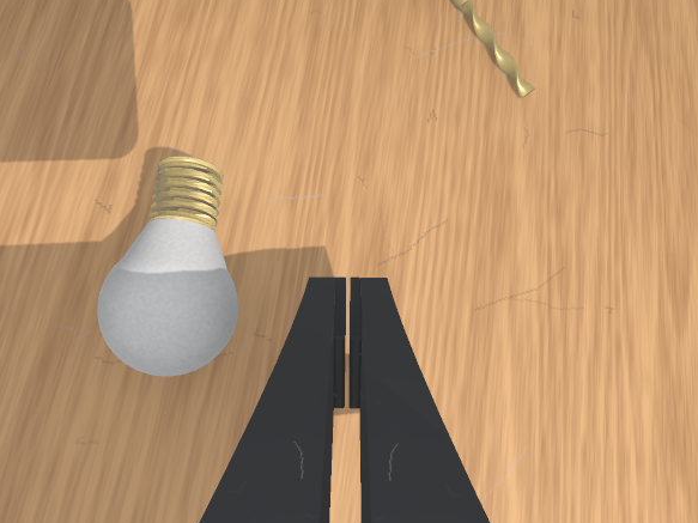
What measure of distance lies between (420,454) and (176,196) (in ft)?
0.246

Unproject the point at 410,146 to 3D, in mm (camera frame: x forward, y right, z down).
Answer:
(151, 16, -31)

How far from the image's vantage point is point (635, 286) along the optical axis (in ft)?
0.512

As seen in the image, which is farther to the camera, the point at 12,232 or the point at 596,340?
the point at 596,340

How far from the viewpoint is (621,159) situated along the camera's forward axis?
167mm

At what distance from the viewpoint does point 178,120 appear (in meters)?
0.138

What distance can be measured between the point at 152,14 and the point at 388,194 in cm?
7.6

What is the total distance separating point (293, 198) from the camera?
139 mm

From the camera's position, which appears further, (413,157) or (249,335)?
(413,157)

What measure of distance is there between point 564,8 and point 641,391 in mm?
118

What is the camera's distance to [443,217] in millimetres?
148

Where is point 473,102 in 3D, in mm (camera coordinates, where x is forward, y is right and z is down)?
(160, 35, -45)

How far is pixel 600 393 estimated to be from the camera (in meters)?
0.145

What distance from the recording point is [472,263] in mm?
146

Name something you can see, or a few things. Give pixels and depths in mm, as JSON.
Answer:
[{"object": "bulb", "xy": [173, 279], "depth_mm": 101}]

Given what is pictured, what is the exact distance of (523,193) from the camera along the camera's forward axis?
0.156 metres

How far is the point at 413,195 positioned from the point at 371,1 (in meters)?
0.060
